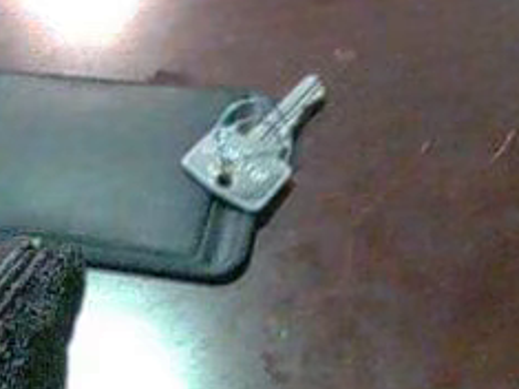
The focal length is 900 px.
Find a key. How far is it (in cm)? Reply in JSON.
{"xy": [241, 160], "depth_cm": 25.2}
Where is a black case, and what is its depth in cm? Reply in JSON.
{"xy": [65, 160], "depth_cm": 26.1}
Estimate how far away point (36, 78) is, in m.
0.28
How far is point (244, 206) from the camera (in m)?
0.24
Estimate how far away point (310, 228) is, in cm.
24.3
